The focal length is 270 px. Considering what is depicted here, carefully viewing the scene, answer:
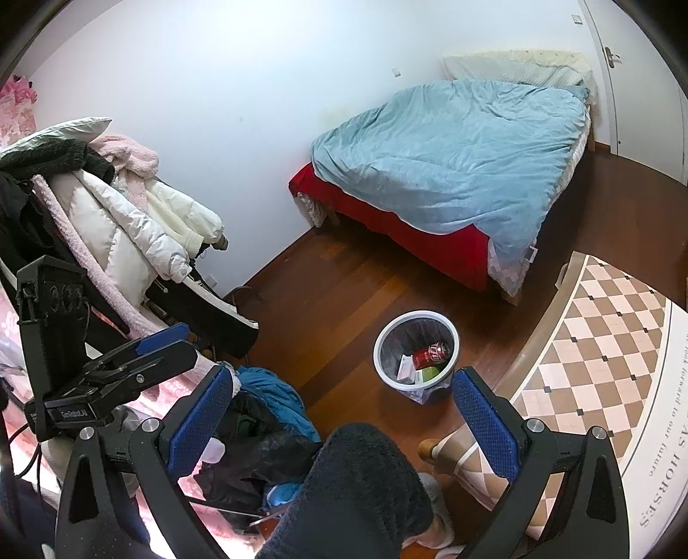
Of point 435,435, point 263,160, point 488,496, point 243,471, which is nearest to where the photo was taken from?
point 488,496

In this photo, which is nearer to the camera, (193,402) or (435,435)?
(193,402)

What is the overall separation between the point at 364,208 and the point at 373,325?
1.874 ft

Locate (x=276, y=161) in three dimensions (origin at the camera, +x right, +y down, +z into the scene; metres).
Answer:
(-0.439, -0.868, 1.586)

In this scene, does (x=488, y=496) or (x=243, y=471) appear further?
(x=243, y=471)

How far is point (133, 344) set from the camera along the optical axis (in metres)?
0.181

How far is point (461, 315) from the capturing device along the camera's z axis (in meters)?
1.000

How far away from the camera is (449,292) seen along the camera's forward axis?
110.1 centimetres

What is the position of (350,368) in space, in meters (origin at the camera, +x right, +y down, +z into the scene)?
(0.034, 0.318, 1.070)

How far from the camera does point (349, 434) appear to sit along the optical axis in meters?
0.431

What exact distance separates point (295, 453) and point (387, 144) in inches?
54.08

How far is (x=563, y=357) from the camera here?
34.6 centimetres

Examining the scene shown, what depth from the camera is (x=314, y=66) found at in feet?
4.538

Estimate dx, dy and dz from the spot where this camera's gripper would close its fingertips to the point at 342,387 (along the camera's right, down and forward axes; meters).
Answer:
(0.001, 0.346, 0.892)

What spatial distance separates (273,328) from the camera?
1450mm

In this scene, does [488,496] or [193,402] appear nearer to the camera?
[193,402]

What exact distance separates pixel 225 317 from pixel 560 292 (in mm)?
1029

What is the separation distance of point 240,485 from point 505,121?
1743mm

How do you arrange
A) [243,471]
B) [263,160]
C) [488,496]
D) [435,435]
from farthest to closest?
[263,160]
[435,435]
[243,471]
[488,496]

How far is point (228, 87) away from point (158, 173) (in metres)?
0.693

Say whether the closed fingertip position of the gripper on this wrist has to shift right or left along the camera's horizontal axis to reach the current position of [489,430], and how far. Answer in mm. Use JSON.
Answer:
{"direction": "right", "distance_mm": 50}

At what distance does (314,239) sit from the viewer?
192.2 cm

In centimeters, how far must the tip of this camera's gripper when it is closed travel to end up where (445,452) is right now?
37.5

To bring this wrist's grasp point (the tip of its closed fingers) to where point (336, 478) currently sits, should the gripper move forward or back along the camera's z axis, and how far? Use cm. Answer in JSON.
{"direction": "forward", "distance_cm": 22.8}

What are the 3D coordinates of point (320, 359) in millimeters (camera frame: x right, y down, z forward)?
(-98, 304, 1166)

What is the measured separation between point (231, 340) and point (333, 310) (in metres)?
0.559

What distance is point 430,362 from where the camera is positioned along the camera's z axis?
2.502 feet
